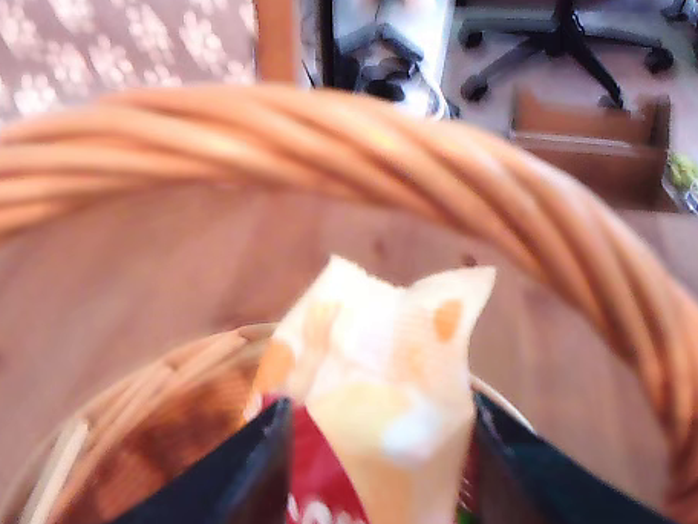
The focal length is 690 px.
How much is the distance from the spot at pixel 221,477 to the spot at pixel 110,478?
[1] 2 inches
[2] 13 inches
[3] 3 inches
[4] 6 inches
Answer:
[4]
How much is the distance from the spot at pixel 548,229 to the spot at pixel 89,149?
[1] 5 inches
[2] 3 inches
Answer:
[2]
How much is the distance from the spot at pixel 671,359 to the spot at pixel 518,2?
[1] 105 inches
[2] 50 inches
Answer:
[1]
